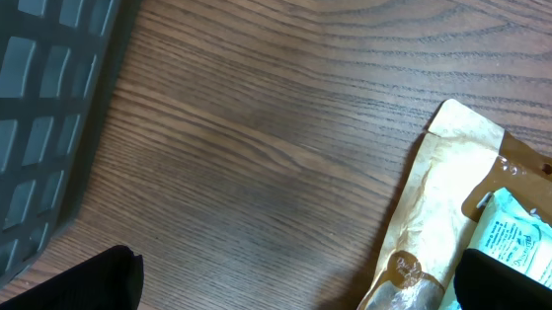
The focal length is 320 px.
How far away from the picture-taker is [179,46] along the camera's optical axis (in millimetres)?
225

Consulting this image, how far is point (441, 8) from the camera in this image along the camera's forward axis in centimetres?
19.9

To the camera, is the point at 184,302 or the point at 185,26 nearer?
the point at 185,26

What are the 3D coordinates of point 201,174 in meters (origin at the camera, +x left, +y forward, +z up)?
(0.054, 0.236, -0.014)

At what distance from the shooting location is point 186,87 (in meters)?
0.229

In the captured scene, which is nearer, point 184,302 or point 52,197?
point 52,197

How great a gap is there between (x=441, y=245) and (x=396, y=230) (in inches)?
1.09

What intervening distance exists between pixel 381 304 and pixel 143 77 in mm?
222

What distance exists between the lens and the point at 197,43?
22.3 cm

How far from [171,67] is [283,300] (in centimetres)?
18.9

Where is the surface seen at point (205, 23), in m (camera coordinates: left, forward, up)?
(0.048, 0.221, 0.090)

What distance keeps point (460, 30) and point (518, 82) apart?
0.051m

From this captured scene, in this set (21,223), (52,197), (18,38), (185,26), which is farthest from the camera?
(185,26)

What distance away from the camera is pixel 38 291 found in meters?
0.067

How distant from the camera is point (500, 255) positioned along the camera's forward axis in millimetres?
180

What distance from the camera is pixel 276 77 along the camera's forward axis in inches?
8.63

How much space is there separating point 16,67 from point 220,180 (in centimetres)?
13.1

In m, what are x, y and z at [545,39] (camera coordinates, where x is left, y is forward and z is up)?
(-0.171, 0.193, 0.073)

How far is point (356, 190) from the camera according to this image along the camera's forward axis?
222 mm

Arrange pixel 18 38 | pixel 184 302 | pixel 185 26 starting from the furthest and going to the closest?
pixel 184 302, pixel 185 26, pixel 18 38

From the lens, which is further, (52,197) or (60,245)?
(60,245)

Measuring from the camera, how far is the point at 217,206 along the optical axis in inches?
9.37

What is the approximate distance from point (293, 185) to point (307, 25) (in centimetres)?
10.9
